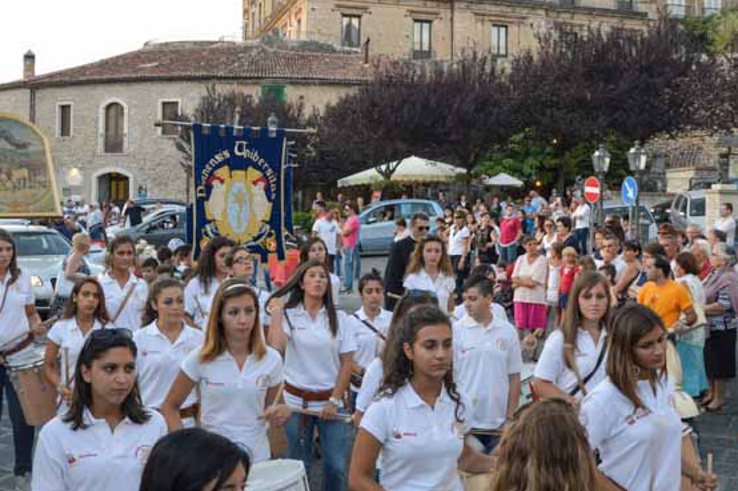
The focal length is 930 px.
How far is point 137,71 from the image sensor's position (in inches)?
1786

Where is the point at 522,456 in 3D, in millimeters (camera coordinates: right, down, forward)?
(436, 598, 2666)

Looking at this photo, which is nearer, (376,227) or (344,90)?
(376,227)

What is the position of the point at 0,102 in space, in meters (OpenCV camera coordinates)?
(-19.32, -7.52, 48.90)

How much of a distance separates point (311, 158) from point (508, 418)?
1310 inches

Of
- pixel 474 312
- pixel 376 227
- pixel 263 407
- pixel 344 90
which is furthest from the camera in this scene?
pixel 344 90

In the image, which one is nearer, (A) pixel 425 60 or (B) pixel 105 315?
(B) pixel 105 315

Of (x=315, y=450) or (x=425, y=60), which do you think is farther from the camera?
(x=425, y=60)

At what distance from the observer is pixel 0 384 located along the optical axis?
6.46 m

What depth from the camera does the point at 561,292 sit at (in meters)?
11.3

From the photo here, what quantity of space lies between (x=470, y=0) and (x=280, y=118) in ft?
57.0

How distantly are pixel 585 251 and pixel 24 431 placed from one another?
14835 mm

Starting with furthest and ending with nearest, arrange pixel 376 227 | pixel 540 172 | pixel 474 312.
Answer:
pixel 540 172 > pixel 376 227 > pixel 474 312

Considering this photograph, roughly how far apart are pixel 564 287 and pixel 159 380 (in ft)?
22.6

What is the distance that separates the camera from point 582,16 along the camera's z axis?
53.8 metres

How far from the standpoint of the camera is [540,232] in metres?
15.7

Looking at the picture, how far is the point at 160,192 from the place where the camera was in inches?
1793

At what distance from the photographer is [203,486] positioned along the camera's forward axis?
2.31 m

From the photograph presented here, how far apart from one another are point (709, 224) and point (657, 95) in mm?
11526

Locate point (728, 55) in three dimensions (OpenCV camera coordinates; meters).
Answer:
(11.10, -5.86, 28.42)

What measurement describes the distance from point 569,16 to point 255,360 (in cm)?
5215

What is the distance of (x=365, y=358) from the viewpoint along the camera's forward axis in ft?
20.7

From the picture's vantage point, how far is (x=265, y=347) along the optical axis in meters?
4.77
